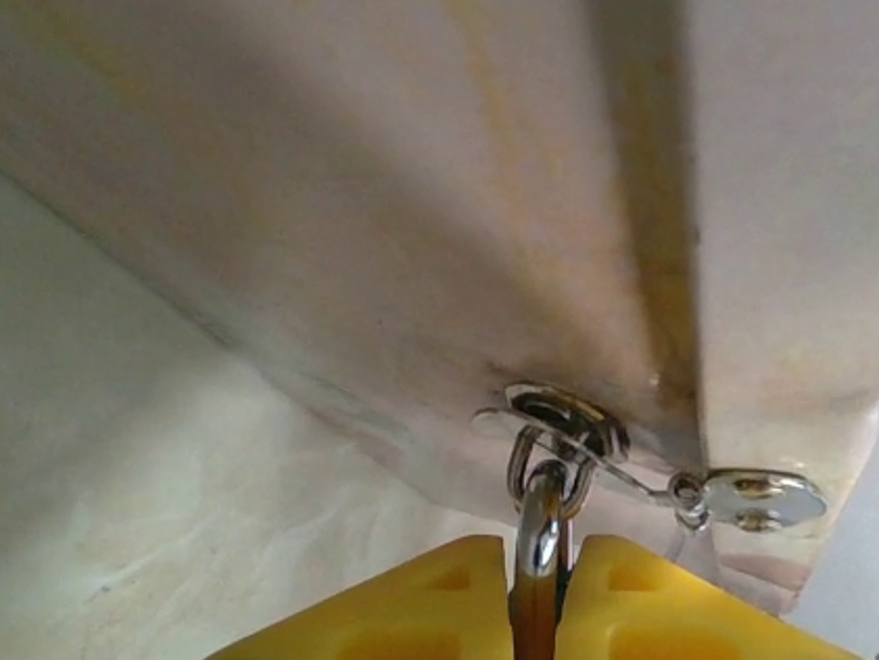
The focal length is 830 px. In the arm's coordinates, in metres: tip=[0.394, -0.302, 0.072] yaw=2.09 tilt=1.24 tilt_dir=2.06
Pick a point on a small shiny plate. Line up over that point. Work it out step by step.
Small shiny plate: at (761, 500)
Where the gripper would land: (155, 478)
Offset right in the image ≈ 0.012 m
Offset up in the image ≈ 0.008 m, after correcting for the viewing angle (in raw pixels, the point is below the landing spot)
Image right, in the arm's axes = (cos(yaw), sin(yaw)) = (cos(2.09), sin(2.09)) = (-0.496, 0.868)
Image up, in the arm's axes = (-sin(yaw), cos(yaw)) = (-0.868, -0.496)
Move = offset right * image right + offset up * image up = 0.012 * (-0.496, 0.868) + 0.008 * (-0.868, -0.496) = (-0.013, 0.006) m
New position = tip + move = (0.394, -0.302) + (-0.013, 0.006) = (0.381, -0.296) m
Distance to move = sqrt((-0.013)^2 + 0.006^2) = 0.014 m
Lined up to begin with (within 0.02 m)? 0.014 < 0.02, so yes
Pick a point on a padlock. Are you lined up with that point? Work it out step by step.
Padlock: at (537, 533)
Where the gripper would land: (155, 478)
Offset right in the image ≈ -0.006 m, after correcting for the viewing angle (in raw pixels, the point is right of the landing spot)
Offset up in the image ≈ 0.014 m, after correcting for the viewing angle (in raw pixels, the point is below the landing spot)
Image right, in the arm's axes = (cos(yaw), sin(yaw)) = (cos(2.09), sin(2.09)) = (-0.496, 0.868)
Image up, in the arm's axes = (-sin(yaw), cos(yaw)) = (-0.868, -0.496)
Move = offset right * image right + offset up * image up = -0.006 * (-0.496, 0.868) + 0.014 * (-0.868, -0.496) = (-0.009, -0.012) m
New position = tip + move = (0.394, -0.302) + (-0.009, -0.012) = (0.385, -0.314) m
Distance to move = sqrt((-0.009)^2 + (-0.012)^2) = 0.015 m
Lined up (within 0.02 m)? 0.015 < 0.02, so yes
